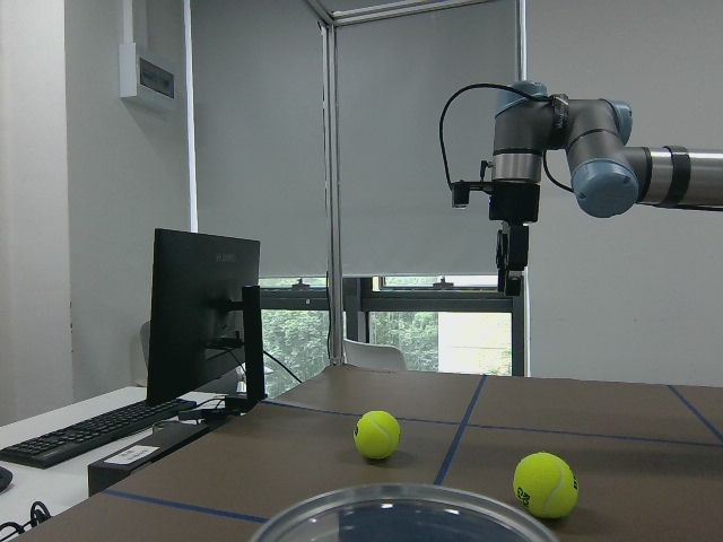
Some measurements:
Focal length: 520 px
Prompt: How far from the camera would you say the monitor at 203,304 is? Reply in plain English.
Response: In camera coordinates, the monitor at 203,304 has a depth of 108 cm.

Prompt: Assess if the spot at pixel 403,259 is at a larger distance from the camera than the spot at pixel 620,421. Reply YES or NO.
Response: YES.

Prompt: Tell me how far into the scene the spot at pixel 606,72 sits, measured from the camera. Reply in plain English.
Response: The camera depth at the spot at pixel 606,72 is 219 cm.

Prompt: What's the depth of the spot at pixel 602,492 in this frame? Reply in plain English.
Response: From the viewpoint of this photo, the spot at pixel 602,492 is 64 cm away.

